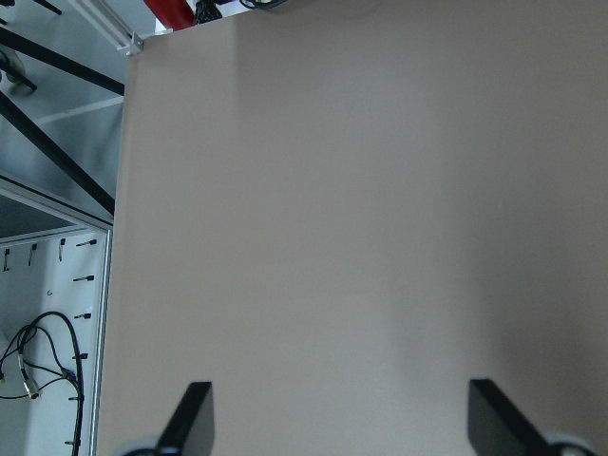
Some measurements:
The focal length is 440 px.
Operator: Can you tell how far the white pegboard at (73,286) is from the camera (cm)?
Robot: Around 140.4 cm.
